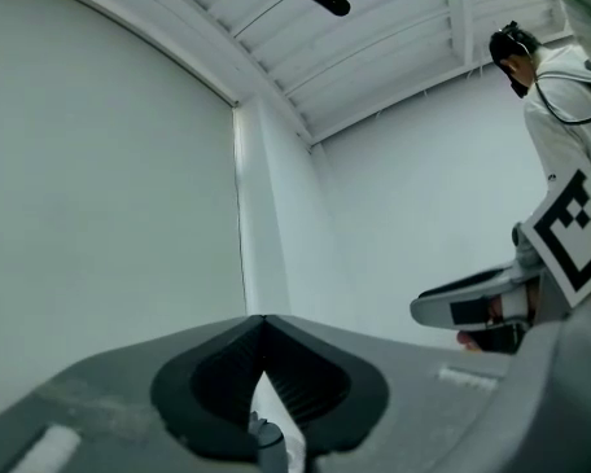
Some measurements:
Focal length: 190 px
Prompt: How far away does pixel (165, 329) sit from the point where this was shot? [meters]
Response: 0.488 m

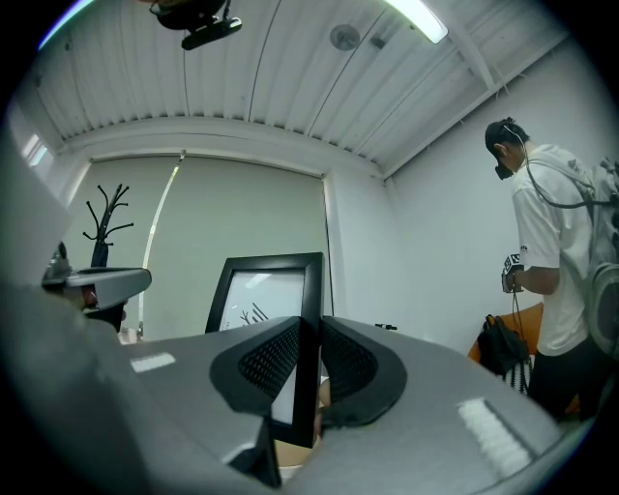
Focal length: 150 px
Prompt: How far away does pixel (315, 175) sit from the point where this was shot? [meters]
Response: 1.743 m

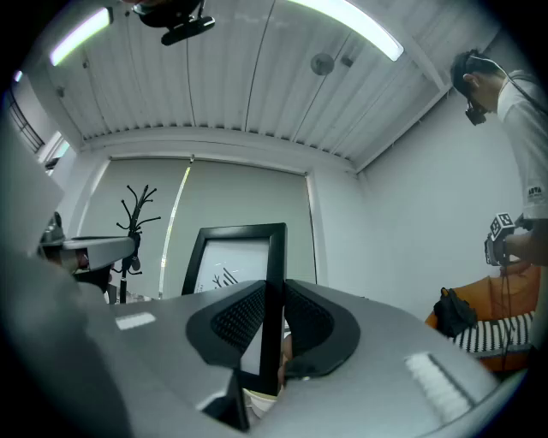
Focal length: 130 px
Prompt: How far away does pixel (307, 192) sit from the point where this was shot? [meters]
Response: 1.874 m

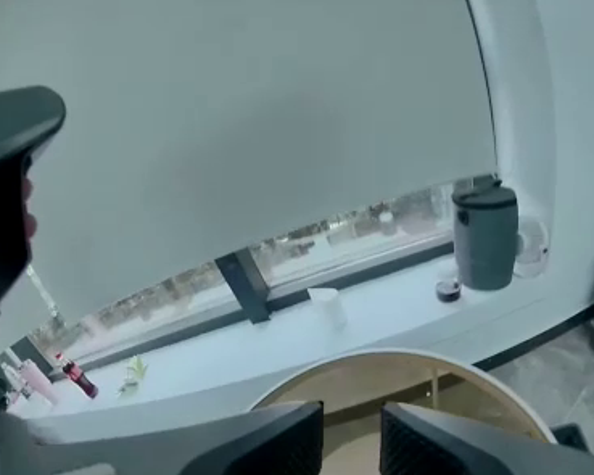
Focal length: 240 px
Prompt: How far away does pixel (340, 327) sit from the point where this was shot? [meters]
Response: 0.652 m

